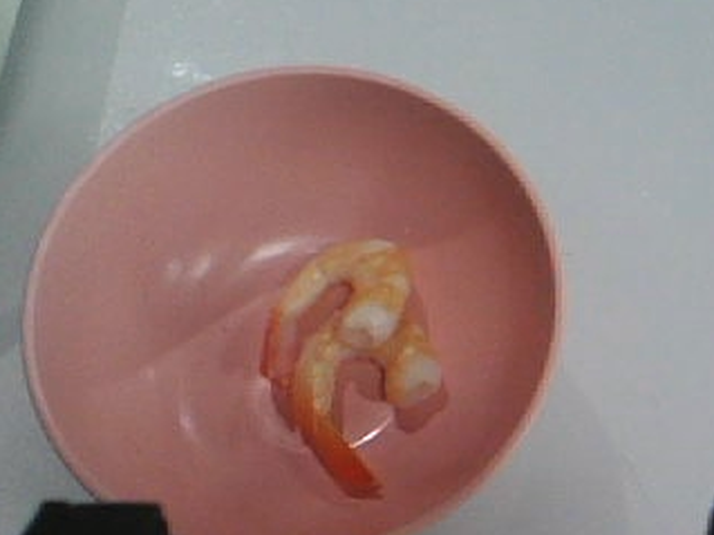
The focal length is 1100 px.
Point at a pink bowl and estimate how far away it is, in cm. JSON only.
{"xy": [171, 249], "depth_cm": 31.8}
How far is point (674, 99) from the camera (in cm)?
37.6
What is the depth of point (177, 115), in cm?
30.3
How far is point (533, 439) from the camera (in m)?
0.324
